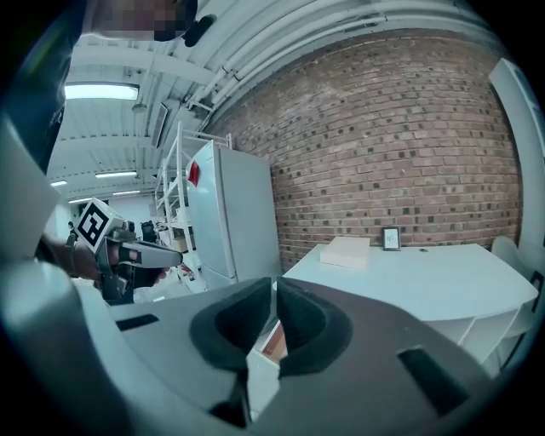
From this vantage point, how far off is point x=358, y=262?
20.6 inches
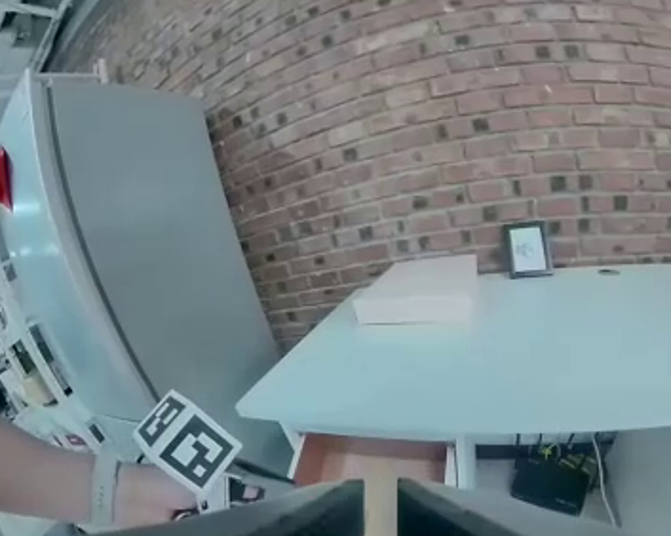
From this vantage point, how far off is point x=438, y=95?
27.8 inches
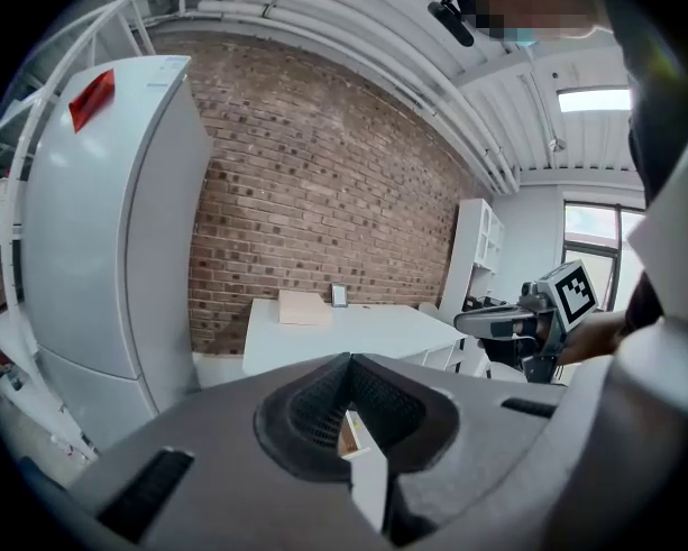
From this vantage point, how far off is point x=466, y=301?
56.8 inches
